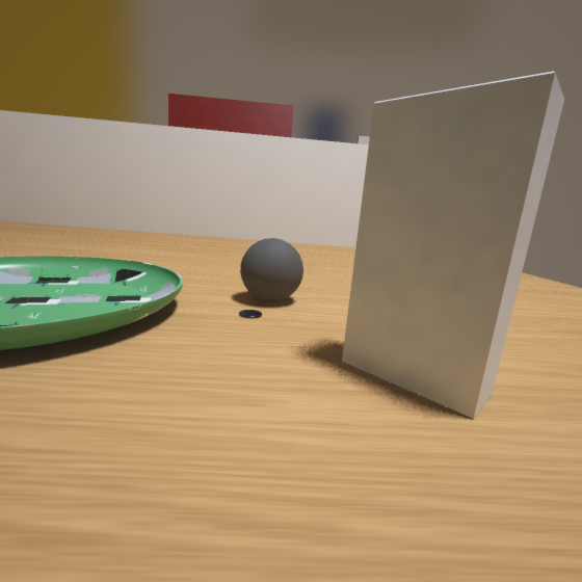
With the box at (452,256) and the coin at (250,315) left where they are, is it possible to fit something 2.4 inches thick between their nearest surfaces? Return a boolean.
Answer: True
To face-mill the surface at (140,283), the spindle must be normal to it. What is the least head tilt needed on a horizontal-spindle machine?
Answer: 64 degrees
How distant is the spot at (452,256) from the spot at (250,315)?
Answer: 7.1 inches
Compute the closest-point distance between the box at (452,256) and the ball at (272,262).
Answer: 4.3 inches
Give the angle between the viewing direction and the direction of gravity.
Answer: 76 degrees
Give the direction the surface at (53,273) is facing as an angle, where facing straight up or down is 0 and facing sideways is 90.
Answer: 28 degrees
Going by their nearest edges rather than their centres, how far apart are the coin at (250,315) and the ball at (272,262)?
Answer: 0.9 inches
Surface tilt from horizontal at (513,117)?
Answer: 90 degrees
